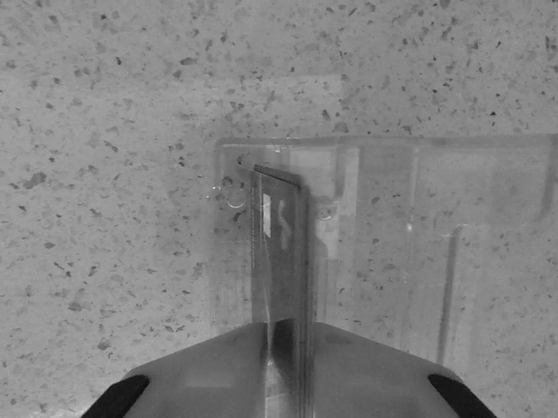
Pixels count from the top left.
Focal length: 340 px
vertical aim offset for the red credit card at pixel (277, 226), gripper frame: 31 millimeters up
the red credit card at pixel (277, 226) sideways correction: 2 millimeters left
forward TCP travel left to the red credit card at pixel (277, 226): 7 millimeters
